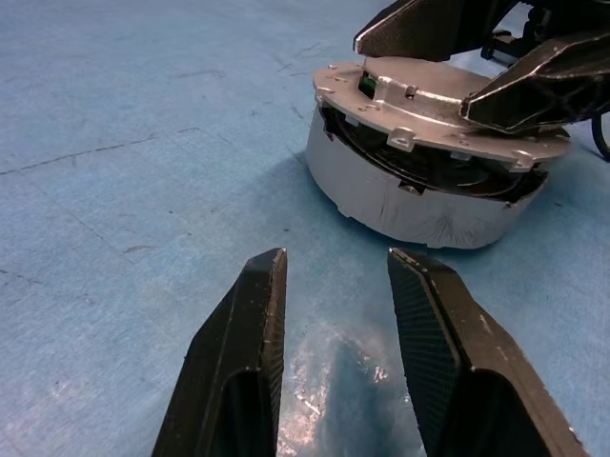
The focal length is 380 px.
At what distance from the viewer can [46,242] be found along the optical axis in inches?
4.54

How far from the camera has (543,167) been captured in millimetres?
127

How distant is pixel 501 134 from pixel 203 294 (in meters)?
0.11

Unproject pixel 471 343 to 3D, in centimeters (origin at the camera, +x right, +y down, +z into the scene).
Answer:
(2.7, 1.8, 6.0)

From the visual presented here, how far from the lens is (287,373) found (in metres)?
0.10

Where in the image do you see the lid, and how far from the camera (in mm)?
[434, 113], 112 mm

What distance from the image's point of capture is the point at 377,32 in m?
0.14

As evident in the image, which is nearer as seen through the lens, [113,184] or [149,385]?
[149,385]

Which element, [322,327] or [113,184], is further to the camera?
[113,184]

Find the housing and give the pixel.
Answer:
[419,195]

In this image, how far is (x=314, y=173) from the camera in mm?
144

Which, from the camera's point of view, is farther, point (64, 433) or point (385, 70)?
point (385, 70)

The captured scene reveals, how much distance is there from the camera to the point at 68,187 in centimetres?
13.3

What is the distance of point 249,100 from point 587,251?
18.2 centimetres

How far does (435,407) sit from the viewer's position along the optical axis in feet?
0.22

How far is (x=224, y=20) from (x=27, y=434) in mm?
302

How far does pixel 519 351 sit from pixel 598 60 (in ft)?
0.31

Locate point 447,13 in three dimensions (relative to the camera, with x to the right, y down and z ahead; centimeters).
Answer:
(5.5, -8.4, 14.2)

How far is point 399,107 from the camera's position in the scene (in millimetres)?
115
